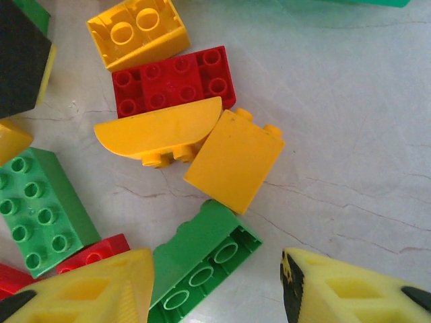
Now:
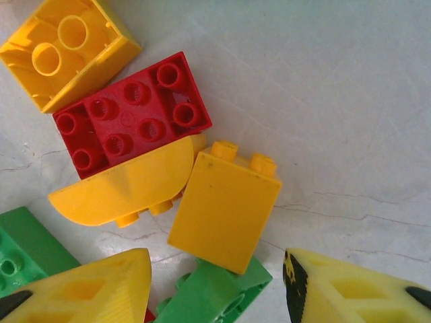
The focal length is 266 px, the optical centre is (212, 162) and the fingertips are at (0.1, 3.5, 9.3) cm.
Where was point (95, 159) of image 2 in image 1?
[138, 109]
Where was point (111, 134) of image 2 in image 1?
[156, 92]
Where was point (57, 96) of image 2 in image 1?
[122, 58]
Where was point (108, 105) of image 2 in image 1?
[160, 71]
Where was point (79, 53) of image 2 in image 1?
[147, 34]
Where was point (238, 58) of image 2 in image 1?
[261, 66]
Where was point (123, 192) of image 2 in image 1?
[157, 131]
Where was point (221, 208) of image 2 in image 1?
[235, 155]
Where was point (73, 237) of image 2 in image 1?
[88, 186]
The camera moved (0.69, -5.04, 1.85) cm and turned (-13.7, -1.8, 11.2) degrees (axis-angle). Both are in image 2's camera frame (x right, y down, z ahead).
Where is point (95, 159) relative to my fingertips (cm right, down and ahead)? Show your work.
In image 1: (138, 109)
Lens distortion: small
Corrected for the turn = (138, 109) rotated by (13.7, 1.8, -11.2) degrees = (126, 56)
Parallax in y = 56 - 159 = -103 px
Pixels from centre = 56 - 162 = -106 px
Depth = (focal length · move down - pixels from centre · move ahead) / parallax = (266 · (-5.04) - (-106) · 1.85) / (-103) = (-1340.64 - (-196.1)) / (-103) = -1144.54 / (-103) = 11.1 cm
Right of the camera = (x - centre x) · depth / focal length = (95 - 212) · 11.1 / 266 = -4.9 cm
Down from the camera = (y - centre y) · depth / focal length = (159 - 162) · 11.1 / 266 = -0.1 cm
From the fingertips = (right, down, depth) - fingertips = (-4.9, -0.1, 11.1) - (0.1, 3.5, 9.3) = (-5.0, -3.6, 1.8) cm
Between the fingers? no
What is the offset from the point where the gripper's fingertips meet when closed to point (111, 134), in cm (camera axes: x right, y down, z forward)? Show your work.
In image 1: (156, 92)
Lens distortion: small
Corrected for the turn = (156, 92) rotated by (13.7, 1.8, -11.2) degrees = (140, 32)
Parallax in y = 32 - 134 = -102 px
Pixels from centre = 32 - 162 = -130 px
Depth = (focal length · move down - pixels from centre · move ahead) / parallax = (266 · (-5.04) - (-130) · 1.85) / (-102) = (-1340.64 - (-240.5)) / (-102) = -1100.14 / (-102) = 10.8 cm
Right of the camera = (x - centre x) · depth / focal length = (111 - 212) · 10.8 / 266 = -4.1 cm
Down from the camera = (y - centre y) · depth / focal length = (134 - 162) · 10.8 / 266 = -1.1 cm
From the fingertips = (right, down, depth) - fingertips = (-4.1, -1.1, 10.8) - (0.1, 3.5, 9.3) = (-4.2, -4.6, 1.5) cm
Between the fingers? no
